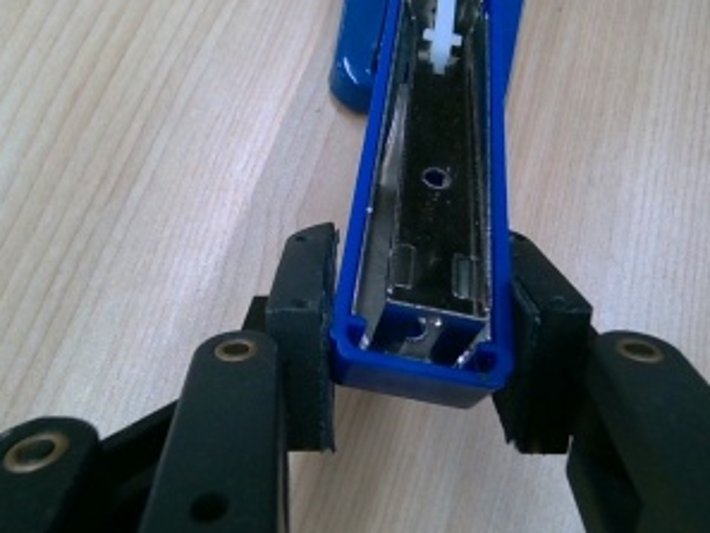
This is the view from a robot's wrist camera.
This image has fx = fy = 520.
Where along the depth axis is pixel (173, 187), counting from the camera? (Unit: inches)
About 5.5 inches.

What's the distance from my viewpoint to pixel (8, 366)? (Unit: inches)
About 4.9 inches.

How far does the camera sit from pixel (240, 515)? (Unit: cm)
About 4.8 centimeters.

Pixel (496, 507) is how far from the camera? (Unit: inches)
About 4.8 inches.

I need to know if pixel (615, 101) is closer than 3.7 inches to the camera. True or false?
False.

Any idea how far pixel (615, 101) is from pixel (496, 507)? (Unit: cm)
About 11.9 centimeters.

